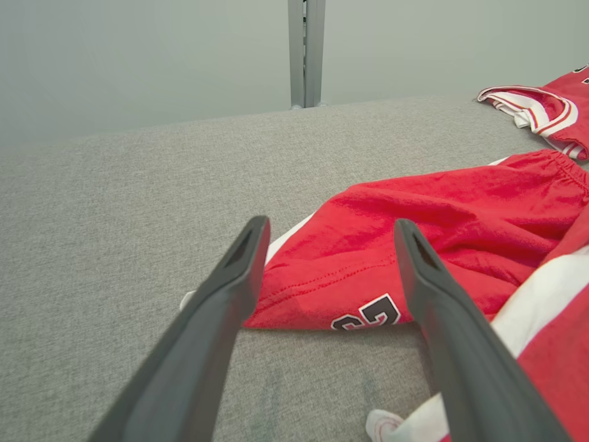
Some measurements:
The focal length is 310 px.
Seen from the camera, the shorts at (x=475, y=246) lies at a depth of 0.18 meters.
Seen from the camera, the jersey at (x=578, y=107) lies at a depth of 0.33 meters.
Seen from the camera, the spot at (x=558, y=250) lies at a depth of 0.15 meters.
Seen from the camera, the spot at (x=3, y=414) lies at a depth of 0.15 meters.
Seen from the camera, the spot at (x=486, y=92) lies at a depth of 0.41 meters.
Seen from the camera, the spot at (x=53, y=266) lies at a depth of 0.21 meters.
